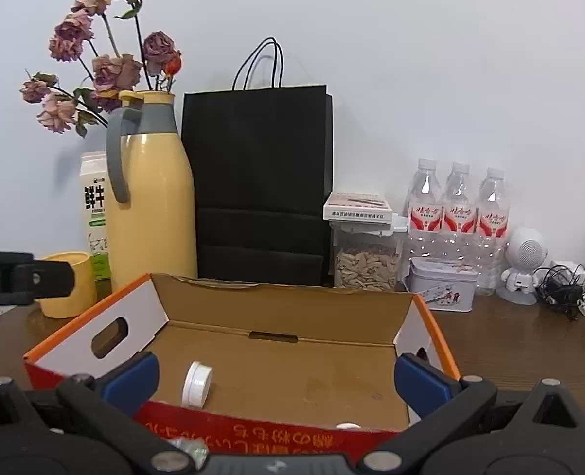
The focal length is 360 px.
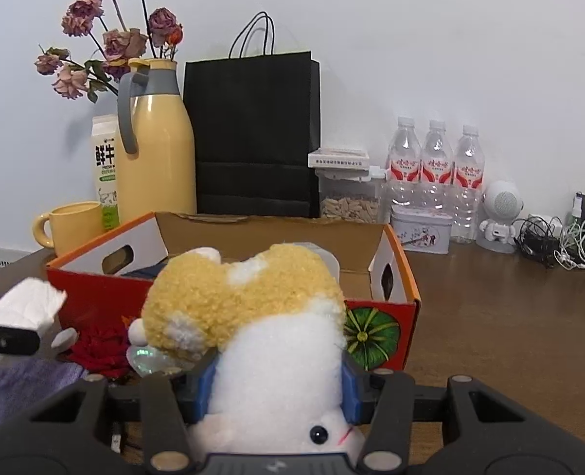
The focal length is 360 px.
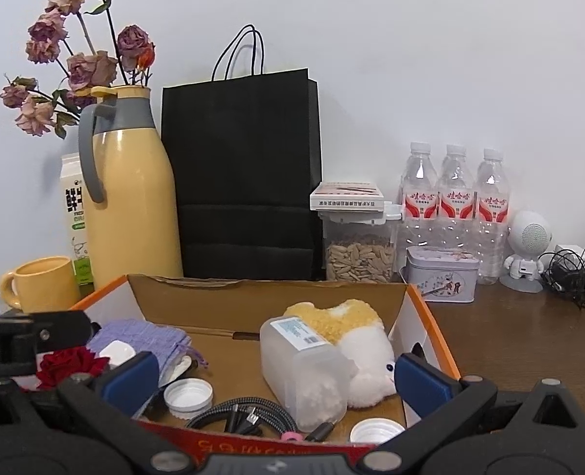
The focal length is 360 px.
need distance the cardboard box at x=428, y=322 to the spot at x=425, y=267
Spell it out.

Twenty-two centimetres.

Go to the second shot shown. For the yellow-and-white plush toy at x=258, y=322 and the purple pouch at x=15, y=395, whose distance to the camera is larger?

The purple pouch.

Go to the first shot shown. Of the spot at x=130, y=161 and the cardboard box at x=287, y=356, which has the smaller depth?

The cardboard box at x=287, y=356.

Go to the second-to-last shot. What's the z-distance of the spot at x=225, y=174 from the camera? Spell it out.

Sixty-five centimetres.

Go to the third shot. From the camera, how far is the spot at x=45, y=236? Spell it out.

Seventy-nine centimetres.

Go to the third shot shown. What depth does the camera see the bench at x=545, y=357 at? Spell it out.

Thirty-two centimetres.

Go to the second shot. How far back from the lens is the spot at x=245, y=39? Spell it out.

Sixty-seven centimetres.

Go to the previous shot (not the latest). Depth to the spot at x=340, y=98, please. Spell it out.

Sixty-seven centimetres.

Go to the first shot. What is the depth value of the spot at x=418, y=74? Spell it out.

Fifty-seven centimetres.

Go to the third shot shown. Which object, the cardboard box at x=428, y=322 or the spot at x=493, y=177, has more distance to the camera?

The spot at x=493, y=177.

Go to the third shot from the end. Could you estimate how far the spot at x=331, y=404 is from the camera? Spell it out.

Thirty centimetres.

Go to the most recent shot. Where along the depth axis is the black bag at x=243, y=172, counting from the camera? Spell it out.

Fifty-three centimetres.

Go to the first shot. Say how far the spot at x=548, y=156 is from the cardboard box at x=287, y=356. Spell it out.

Fifty-nine centimetres.

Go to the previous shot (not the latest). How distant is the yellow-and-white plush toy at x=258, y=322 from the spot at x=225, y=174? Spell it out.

Fifty-five centimetres.

